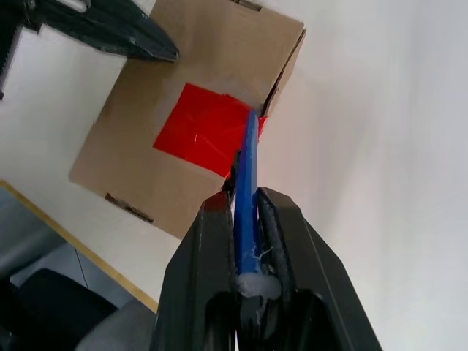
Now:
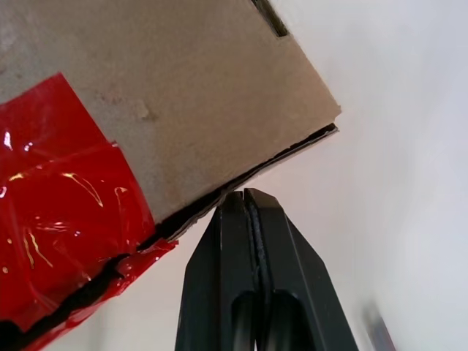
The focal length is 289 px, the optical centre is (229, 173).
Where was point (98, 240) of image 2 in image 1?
[205, 139]
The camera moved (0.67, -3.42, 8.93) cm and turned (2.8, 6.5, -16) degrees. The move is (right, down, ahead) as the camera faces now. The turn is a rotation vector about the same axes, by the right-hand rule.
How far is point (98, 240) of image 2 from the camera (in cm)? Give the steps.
Match in image 1: (205, 139)
Lens distortion: small
Without the rotation = (205, 139) rotated by (-2.8, -6.5, 16) degrees = (181, 143)
Shift in y = 143 - 240 = -97 px
Pixels from centre = 143 - 173 = -30 px
Depth = (focal length * move down - pixels from centre * move ahead) / shift = (289 * (-3.42) - (-30) * 8.93) / (-97) = (-988.38 - (-267.9)) / (-97) = -720.48 / (-97) = 7.4 cm
